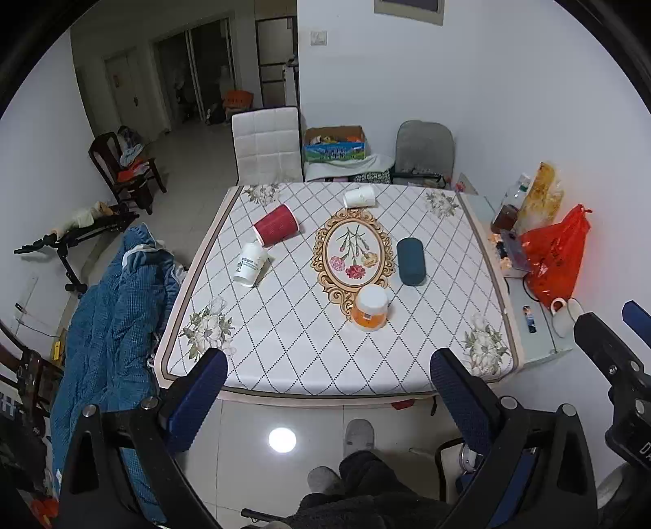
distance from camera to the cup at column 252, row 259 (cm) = 55.9
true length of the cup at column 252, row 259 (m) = 0.102
